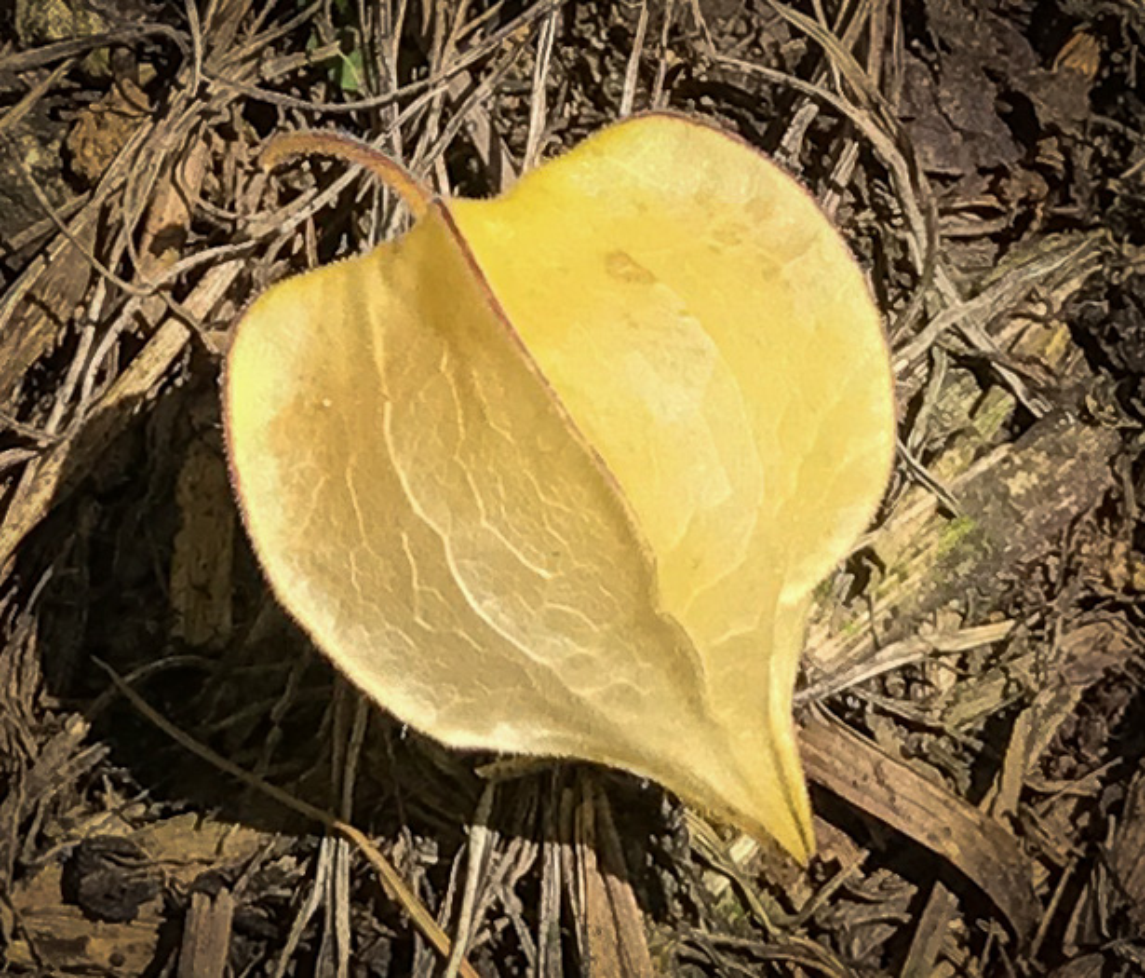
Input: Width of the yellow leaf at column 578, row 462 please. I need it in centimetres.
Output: 5.0 centimetres
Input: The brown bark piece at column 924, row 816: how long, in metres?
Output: 0.028 metres
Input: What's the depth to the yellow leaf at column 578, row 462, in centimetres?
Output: 14.3 centimetres
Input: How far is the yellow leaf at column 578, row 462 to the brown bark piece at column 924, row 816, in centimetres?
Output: 6.2 centimetres
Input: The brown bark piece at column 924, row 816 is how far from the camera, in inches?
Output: 7.3 inches
